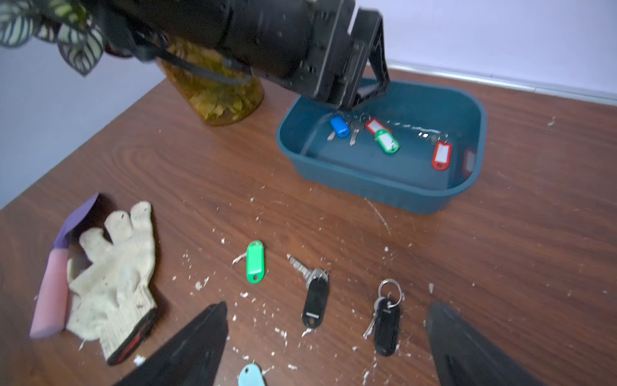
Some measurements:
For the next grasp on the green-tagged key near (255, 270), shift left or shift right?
Left.
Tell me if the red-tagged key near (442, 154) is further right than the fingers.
Yes.
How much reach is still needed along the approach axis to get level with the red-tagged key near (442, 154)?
Approximately 23.9cm.
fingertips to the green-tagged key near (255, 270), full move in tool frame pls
Left by 7.7cm, down by 11.5cm and forward by 14.0cm.
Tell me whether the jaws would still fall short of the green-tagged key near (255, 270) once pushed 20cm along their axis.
No.
